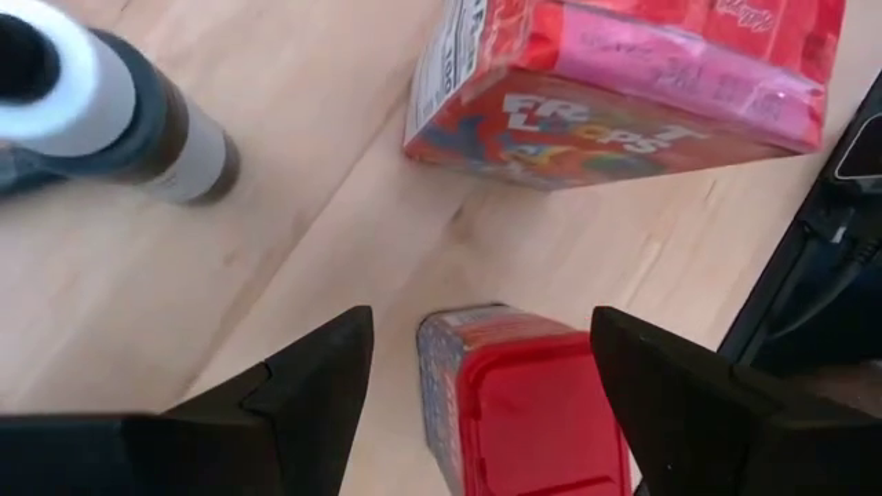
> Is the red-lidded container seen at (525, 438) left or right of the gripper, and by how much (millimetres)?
It comes to 12 millimetres right.
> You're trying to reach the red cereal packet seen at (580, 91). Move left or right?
Right for the red cereal packet seen at (580, 91).
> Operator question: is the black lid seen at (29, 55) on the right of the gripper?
no
